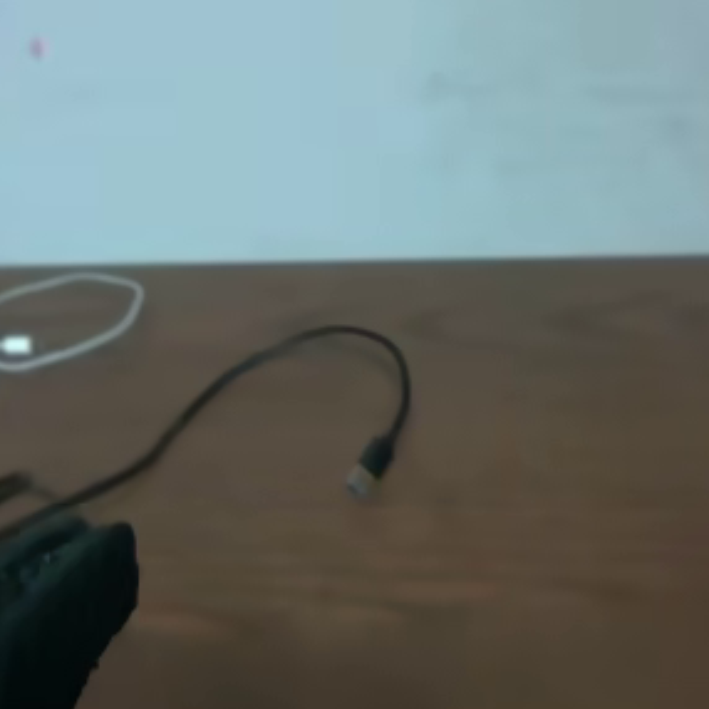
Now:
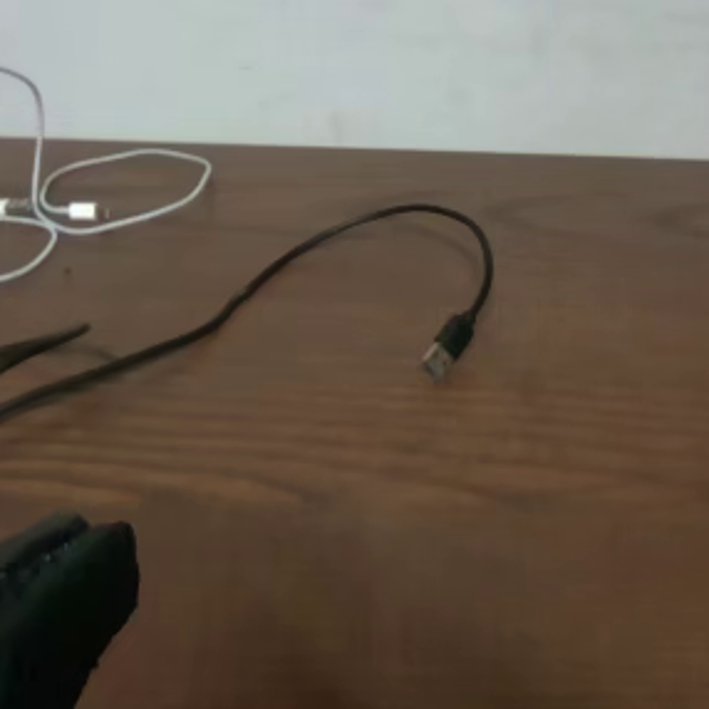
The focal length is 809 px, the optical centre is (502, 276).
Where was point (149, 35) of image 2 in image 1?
[78, 168]
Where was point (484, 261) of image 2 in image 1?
[401, 379]
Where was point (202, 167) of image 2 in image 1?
[132, 292]
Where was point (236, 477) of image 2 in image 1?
[178, 611]
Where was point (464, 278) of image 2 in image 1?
[385, 394]
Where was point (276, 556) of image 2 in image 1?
[218, 686]
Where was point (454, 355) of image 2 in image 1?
[376, 474]
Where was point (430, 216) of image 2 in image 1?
[349, 336]
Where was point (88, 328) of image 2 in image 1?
[24, 471]
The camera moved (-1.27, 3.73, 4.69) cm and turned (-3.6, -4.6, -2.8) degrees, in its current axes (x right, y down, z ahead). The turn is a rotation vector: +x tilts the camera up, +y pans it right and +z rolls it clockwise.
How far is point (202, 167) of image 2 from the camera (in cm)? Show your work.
In image 1: (132, 292)
Lens distortion: small
With the camera's turn undone = (132, 292) rotated by (3.6, 4.6, 2.8) degrees = (208, 225)
Shift in y = 225 − 167 = 58 px
Pixels from centre = 225 − 276 = -51 px
Depth = (focal length × move down − pixels from centre × move ahead) / shift = (809 × 3.73 − (-51) × 4.69) / 58 = (3017.57 − (-239.19)) / 58 = 3256.76 / 58 = 56.2 cm
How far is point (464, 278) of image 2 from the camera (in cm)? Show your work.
In image 1: (385, 394)
Lens distortion: small
With the camera's turn undone = (385, 394) rotated by (3.6, 4.6, 2.8) degrees = (447, 338)
Shift in y = 338 − 278 = 60 px
Pixels from centre = 338 − 276 = 62 px
Depth = (focal length × move down − pixels from centre × move ahead) / shift = (809 × 3.73 − 62 × 4.69) / 60 = (3017.57 − 290.78) / 60 = 2726.79 / 60 = 45.4 cm
